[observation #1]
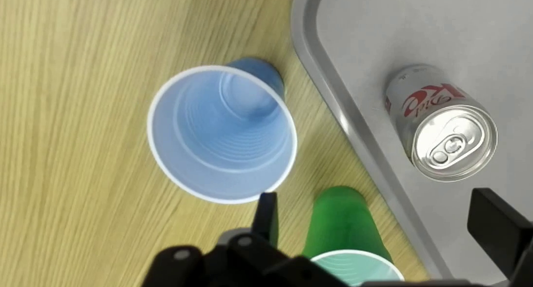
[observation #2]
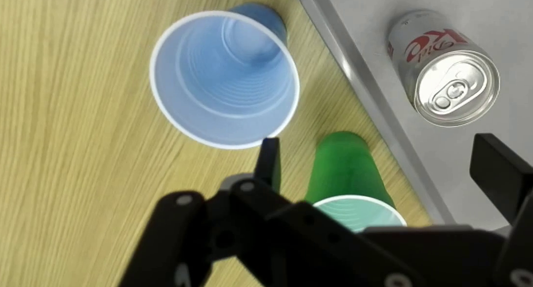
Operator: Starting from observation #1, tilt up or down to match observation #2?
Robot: Down
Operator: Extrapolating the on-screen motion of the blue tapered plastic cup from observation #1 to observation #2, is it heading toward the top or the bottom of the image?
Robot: The top
